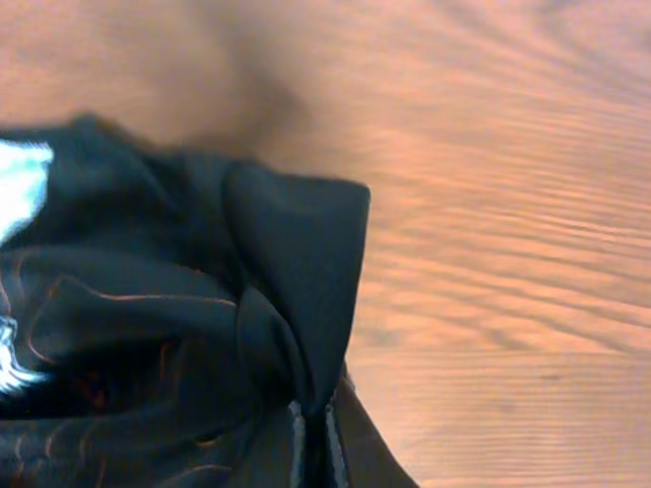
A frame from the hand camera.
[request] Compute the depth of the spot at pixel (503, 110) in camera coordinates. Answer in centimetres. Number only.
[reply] 31.1
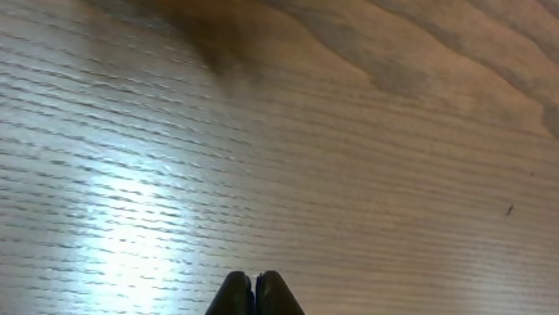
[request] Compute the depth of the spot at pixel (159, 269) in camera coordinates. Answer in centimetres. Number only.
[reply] 15.0
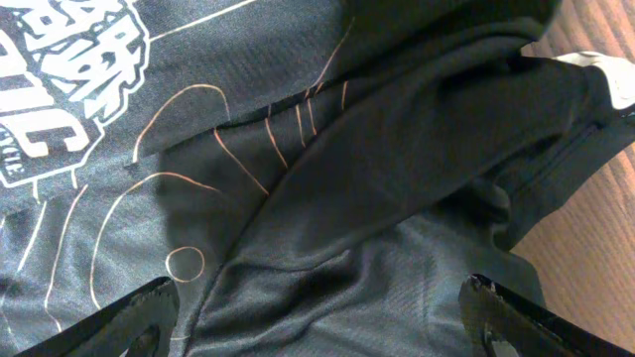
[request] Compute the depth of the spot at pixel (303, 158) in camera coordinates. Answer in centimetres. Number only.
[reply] 10.2
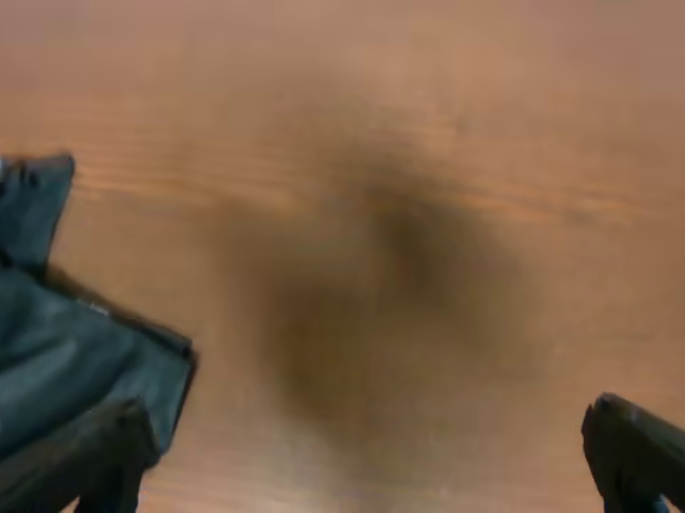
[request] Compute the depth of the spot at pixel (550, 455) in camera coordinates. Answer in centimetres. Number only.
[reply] 23.9
